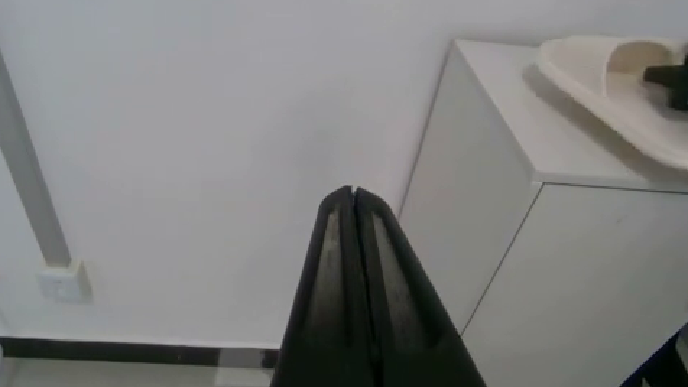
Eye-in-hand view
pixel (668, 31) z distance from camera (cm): 53.4
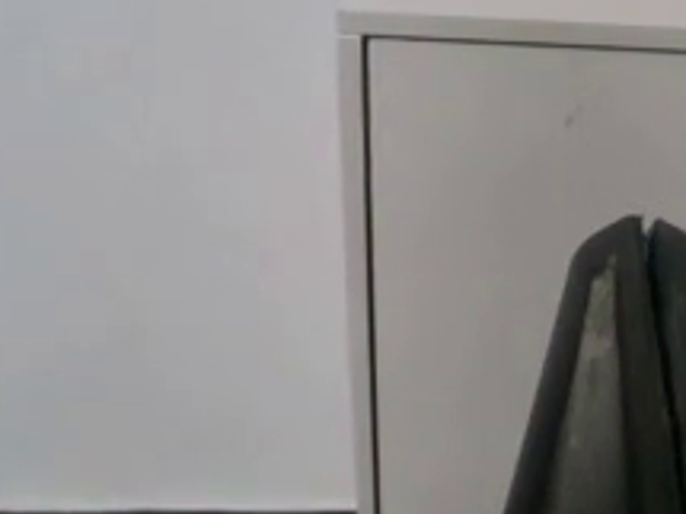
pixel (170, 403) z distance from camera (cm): 83.3
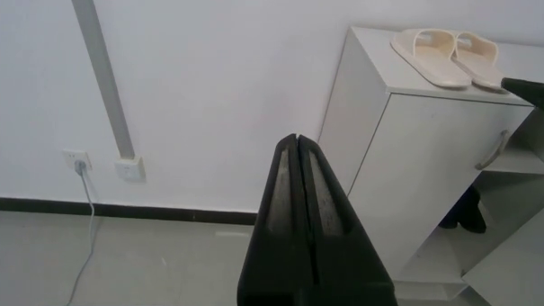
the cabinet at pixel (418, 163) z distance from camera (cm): 46.2
